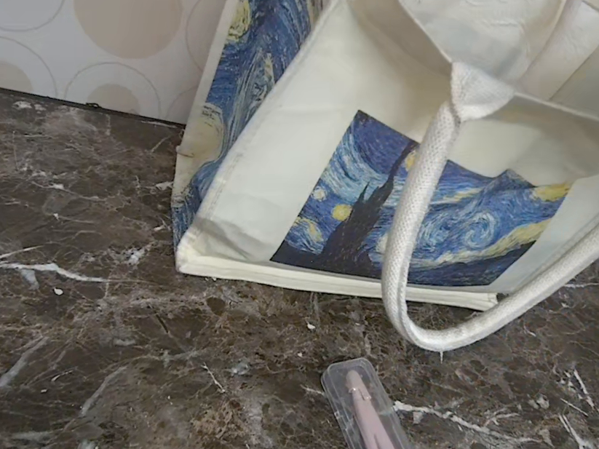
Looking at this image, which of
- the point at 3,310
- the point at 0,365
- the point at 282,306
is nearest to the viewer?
the point at 0,365

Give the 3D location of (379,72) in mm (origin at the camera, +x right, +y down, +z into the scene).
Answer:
(44, -79, 271)

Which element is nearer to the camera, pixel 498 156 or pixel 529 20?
pixel 498 156

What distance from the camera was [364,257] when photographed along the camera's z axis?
38.5 cm

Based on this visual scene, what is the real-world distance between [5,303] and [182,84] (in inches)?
12.08

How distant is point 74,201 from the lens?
1.360 feet

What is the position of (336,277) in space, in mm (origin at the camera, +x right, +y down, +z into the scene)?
(31, 43, 428)

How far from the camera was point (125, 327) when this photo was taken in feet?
1.172

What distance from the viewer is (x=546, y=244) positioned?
444 mm

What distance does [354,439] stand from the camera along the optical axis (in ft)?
1.206

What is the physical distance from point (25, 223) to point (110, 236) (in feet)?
0.215

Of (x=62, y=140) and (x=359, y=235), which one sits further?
(x=62, y=140)

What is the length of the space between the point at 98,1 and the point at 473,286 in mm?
446

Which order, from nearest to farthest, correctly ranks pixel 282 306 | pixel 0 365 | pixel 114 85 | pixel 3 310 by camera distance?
pixel 0 365 < pixel 3 310 < pixel 282 306 < pixel 114 85

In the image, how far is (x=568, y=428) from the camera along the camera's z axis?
47.6 cm

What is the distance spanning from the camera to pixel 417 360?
0.453 metres

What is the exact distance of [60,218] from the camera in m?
0.397

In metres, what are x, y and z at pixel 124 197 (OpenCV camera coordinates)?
(-0.161, -0.023, 0.441)

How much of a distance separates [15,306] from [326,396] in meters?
0.237

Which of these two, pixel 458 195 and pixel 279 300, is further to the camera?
pixel 279 300

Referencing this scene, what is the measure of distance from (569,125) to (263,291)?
0.262 meters

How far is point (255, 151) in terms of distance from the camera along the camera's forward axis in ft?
1.033

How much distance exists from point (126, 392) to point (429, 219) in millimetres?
236
